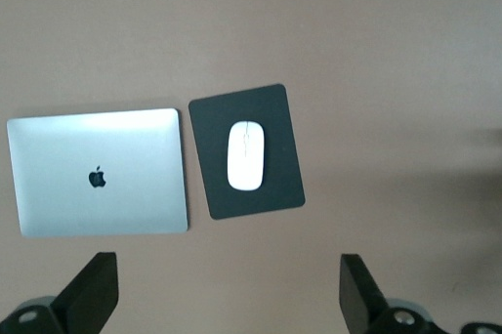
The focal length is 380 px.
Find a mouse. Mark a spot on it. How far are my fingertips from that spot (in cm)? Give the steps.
Where the fingertips would meet: at (228, 273), depth ~ 16.4 cm
Mouse: at (246, 156), depth ~ 61.3 cm
Forward = object depth - fingertip depth = 61.3 - 16.4 = 44.9 cm
Right of the fingertips ~ 0.1 cm
Down from the fingertips ~ -1.9 cm
Total distance = sqrt(forward**2 + right**2 + down**2) = sqrt(44.9**2 + 0.1**2 + (-1.9)**2) = 44.9 cm
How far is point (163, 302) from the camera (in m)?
0.668
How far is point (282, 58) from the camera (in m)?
0.616
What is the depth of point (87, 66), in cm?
63.7
